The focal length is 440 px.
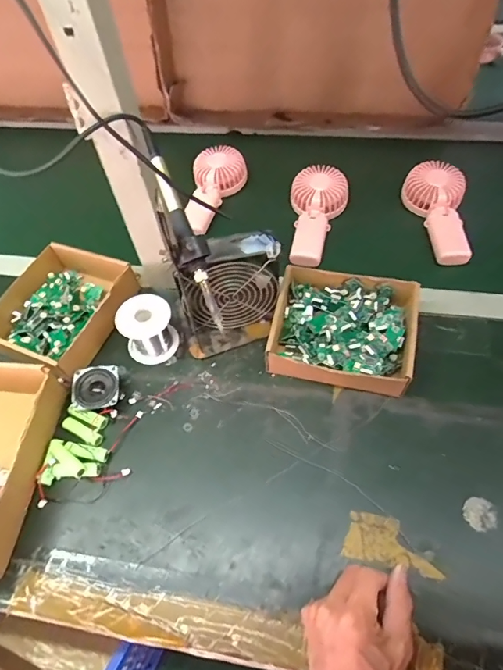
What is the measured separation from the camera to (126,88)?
1.355 feet

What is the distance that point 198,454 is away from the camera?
1.596 ft

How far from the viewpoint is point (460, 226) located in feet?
2.039

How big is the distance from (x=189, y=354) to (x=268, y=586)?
274 mm

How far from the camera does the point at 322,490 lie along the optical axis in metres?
0.459

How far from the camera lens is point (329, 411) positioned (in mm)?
508

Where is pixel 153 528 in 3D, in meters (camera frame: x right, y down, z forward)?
(-0.102, 0.200, 0.453)

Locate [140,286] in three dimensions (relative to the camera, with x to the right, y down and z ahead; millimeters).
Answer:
(-156, -68, 616)

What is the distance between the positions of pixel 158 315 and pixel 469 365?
0.378 metres

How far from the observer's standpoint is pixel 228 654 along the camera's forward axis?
15.32 inches

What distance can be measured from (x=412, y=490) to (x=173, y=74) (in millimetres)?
774

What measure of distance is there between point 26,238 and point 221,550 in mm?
878

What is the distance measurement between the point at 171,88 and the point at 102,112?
437 millimetres

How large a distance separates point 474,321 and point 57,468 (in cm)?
52.3

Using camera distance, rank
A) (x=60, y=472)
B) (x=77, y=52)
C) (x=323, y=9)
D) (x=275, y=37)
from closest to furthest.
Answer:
1. (x=77, y=52)
2. (x=60, y=472)
3. (x=323, y=9)
4. (x=275, y=37)

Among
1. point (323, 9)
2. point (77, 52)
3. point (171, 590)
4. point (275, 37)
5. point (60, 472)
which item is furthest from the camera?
point (275, 37)

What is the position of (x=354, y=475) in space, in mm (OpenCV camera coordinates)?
(109, 149, 464)

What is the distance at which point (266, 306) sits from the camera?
1.802 feet

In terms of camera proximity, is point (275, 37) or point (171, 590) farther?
point (275, 37)

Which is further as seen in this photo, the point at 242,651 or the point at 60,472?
the point at 60,472

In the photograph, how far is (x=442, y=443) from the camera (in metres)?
0.469

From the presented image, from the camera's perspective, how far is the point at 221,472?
0.475 metres

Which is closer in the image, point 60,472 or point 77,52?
point 77,52
